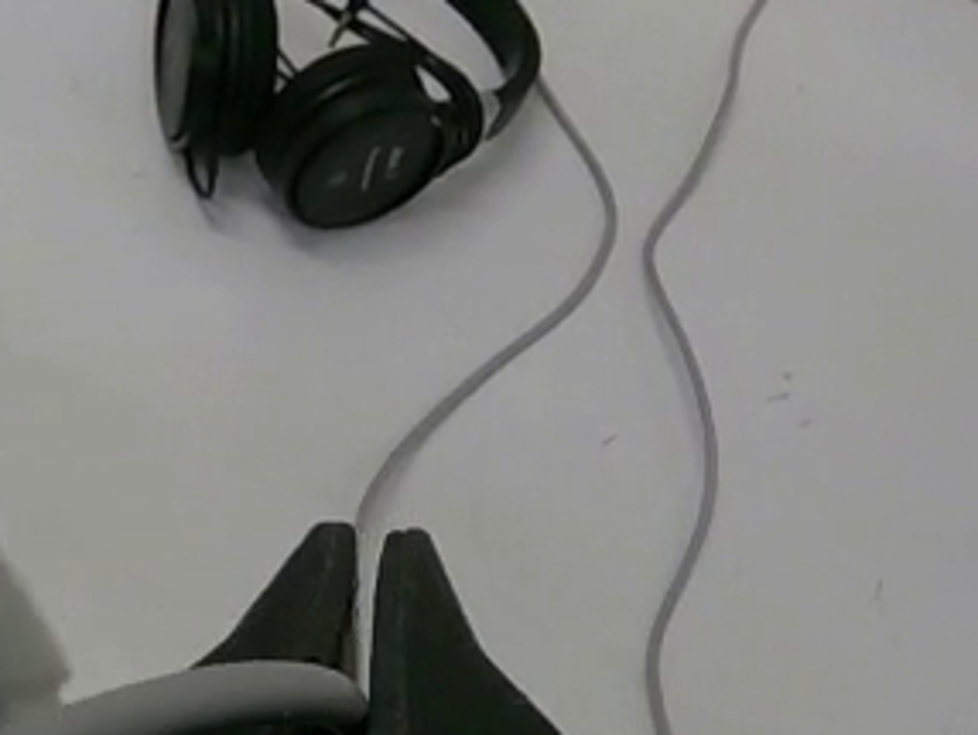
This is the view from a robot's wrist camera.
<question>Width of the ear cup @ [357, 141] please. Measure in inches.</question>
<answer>Maybe 2.6 in.</answer>
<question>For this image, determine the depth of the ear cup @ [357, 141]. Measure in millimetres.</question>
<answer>The camera is 471 mm from the ear cup @ [357, 141].</answer>
